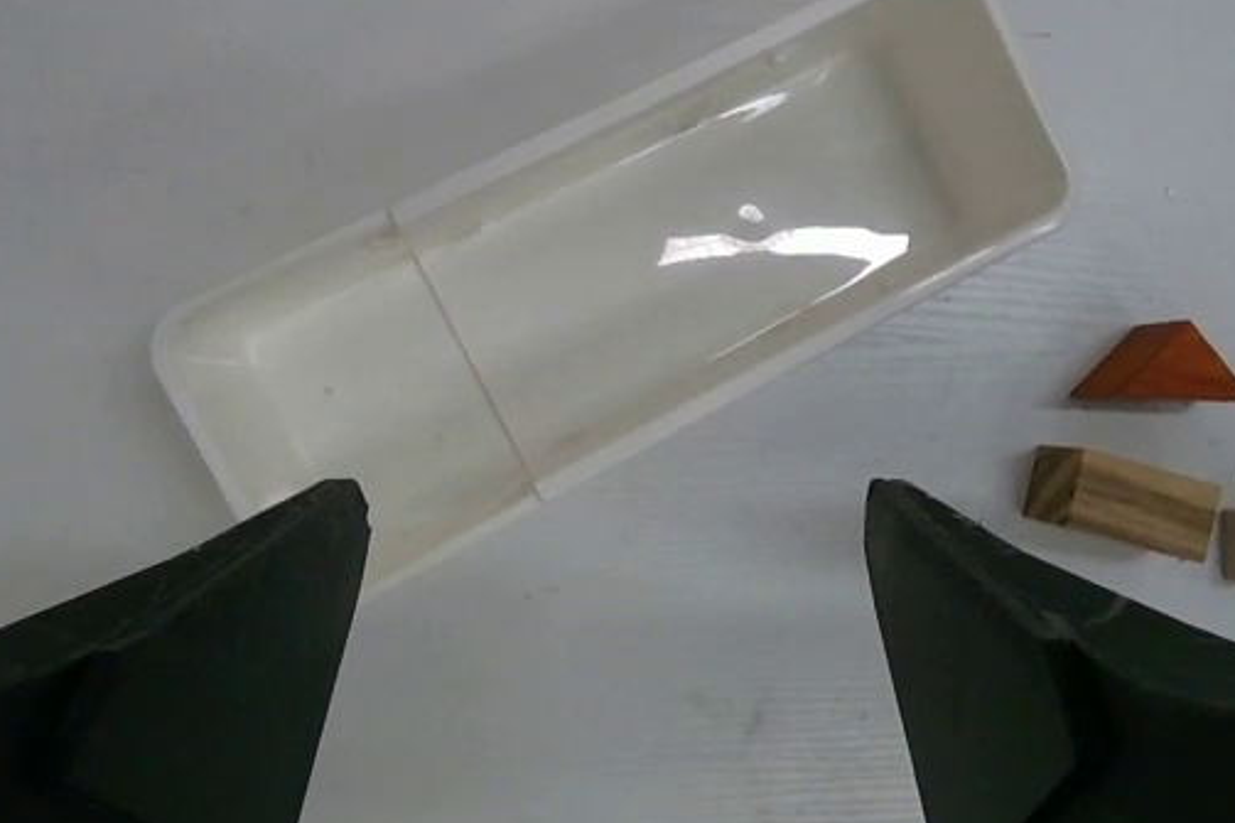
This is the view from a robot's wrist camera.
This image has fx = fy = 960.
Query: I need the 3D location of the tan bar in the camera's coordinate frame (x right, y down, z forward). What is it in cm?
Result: (17.1, 3.8, 34.6)
